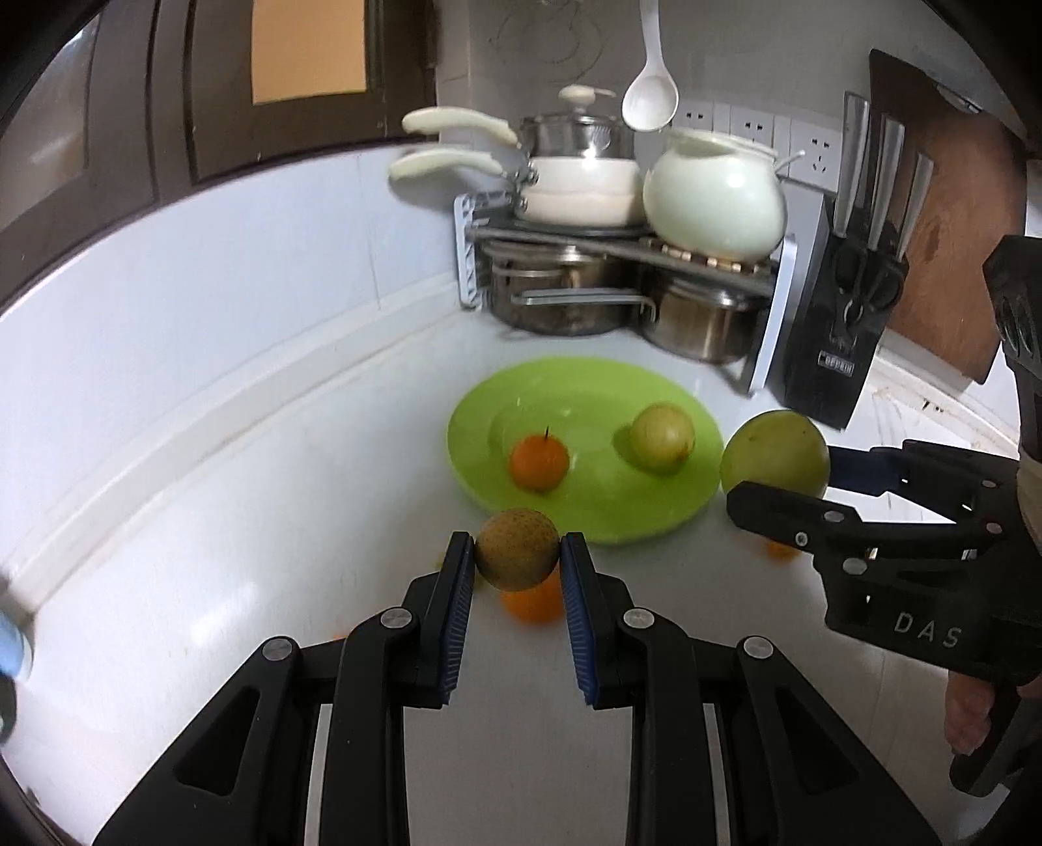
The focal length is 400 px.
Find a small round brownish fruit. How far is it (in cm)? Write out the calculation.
Location: (519, 541)
Opposite edges: (517, 509), (517, 590)
Size in pixels = 590 − 509 = 81 px
Physical size ≈ 2.4 cm
Depth = focal length × physical size / size in pixels = 400 × 2.4 / 81 = 11.9 cm
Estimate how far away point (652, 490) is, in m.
0.269
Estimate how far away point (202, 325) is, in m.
0.280
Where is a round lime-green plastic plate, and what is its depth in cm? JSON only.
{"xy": [587, 401], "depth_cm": 35.9}
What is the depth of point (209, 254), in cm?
25.5
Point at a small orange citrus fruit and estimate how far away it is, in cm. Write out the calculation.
Location: (540, 456)
Opposite edges: (517, 484), (560, 441)
Size in pixels = √((560 − 517)² + (484 − 441)²) = 61 px
Physical size ≈ 4.0 cm
Depth = focal length × physical size / size in pixels = 400 × 4.0 / 61 = 26.2 cm
